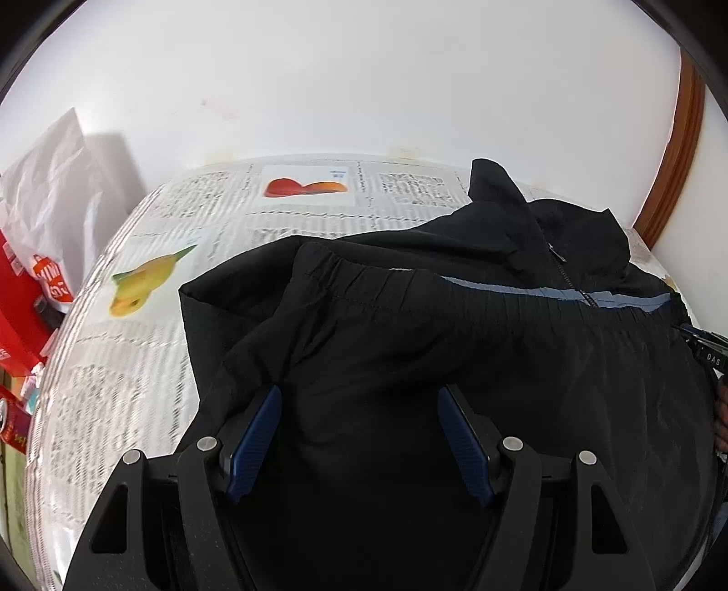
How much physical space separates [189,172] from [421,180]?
0.289 m

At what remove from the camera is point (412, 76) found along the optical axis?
23.6 cm

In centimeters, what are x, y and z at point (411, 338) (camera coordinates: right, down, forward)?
(2.3, 1.2, 12.5)

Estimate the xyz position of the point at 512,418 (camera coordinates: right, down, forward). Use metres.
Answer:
(0.071, 0.050, 0.112)

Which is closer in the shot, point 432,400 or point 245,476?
point 245,476

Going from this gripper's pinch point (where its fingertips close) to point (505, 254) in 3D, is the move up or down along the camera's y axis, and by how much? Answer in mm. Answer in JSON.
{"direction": "up", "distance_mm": 76}

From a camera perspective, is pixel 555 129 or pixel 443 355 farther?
pixel 555 129

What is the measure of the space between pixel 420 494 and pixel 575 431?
0.306ft

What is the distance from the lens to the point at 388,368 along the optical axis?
0.392 ft

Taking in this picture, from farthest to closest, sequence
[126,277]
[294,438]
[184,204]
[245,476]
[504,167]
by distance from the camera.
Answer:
[504,167] > [184,204] > [126,277] > [294,438] > [245,476]

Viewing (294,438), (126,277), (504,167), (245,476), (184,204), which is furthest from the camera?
(504,167)

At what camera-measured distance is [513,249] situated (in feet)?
0.594

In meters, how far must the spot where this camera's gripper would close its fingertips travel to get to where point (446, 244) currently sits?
0.105

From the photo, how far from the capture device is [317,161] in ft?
0.979

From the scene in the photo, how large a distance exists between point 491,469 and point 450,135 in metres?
0.370

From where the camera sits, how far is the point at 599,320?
0.489ft

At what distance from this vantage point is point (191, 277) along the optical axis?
166 mm

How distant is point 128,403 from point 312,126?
0.333m

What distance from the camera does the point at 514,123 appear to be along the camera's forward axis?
27.6 centimetres

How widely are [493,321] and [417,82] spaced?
0.973 feet

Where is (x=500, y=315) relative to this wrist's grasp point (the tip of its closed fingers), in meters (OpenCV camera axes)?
(0.074, -0.034, 0.005)

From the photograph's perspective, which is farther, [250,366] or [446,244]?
[446,244]

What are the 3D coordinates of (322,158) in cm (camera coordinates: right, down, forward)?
(-4.7, -18.7, 30.2)

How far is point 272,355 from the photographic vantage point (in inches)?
4.50

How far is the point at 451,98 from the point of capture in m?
0.258

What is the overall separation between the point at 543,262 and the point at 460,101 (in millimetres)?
238

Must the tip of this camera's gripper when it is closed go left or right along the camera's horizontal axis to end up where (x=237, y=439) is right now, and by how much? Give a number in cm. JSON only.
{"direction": "left", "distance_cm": 3.7}
